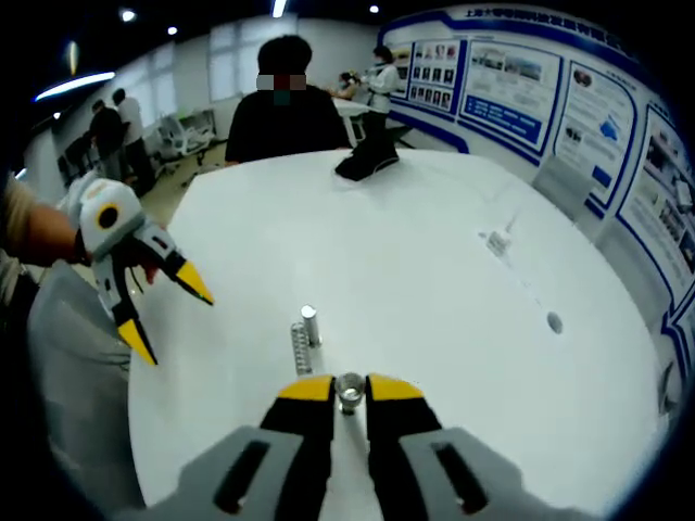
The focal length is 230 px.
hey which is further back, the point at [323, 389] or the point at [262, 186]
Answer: When the point at [323, 389] and the point at [262, 186] are compared by camera distance, the farther is the point at [262, 186].
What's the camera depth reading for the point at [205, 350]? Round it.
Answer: The image puts the point at [205, 350] at a depth of 8 inches.
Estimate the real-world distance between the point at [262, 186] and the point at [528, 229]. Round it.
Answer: The vector from the point at [262, 186] to the point at [528, 229] has a length of 25 inches.
